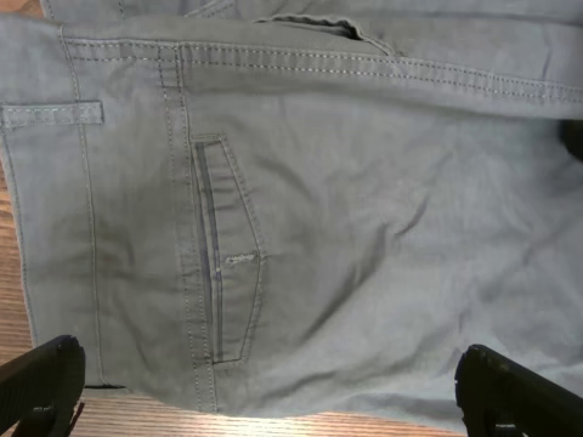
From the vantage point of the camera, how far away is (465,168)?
0.848 feet

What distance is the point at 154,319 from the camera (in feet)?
0.789

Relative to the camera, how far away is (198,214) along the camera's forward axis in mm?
235

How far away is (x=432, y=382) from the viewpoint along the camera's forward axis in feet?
0.901

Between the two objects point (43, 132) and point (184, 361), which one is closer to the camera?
point (43, 132)

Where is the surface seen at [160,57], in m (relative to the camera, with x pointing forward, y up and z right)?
(0.215, 0.089, -0.072)

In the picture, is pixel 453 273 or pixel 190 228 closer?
pixel 190 228

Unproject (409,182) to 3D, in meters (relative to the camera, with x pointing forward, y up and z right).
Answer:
(0.256, 0.023, 0.075)

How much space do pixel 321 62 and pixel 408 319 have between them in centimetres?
17.3

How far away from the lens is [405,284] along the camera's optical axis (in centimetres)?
26.3

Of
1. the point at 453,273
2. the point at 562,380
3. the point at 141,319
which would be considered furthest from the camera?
the point at 562,380

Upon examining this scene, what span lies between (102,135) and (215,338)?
5.48 inches

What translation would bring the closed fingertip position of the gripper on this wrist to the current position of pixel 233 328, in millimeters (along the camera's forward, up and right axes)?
(153, -35, -32)

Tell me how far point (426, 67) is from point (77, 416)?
0.307 meters

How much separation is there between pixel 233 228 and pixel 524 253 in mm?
198

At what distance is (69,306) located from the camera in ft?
0.769

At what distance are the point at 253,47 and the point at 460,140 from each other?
0.142 m

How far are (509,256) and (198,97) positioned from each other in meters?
0.228

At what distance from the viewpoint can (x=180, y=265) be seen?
0.238 meters

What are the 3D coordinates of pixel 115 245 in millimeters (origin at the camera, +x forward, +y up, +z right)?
(233, -16, -106)

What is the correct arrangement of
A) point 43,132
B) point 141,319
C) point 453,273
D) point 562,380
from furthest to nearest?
1. point 562,380
2. point 453,273
3. point 141,319
4. point 43,132

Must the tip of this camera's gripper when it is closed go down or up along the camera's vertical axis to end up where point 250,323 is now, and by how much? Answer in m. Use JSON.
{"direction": "down", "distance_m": 0.033}

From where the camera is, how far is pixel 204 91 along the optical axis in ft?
0.738

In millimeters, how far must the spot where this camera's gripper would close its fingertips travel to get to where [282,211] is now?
156

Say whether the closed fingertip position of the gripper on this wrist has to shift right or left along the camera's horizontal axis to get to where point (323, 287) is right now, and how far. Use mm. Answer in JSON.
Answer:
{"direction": "right", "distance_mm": 25}

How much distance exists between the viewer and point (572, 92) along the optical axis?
258 millimetres

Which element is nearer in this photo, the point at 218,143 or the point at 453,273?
the point at 218,143
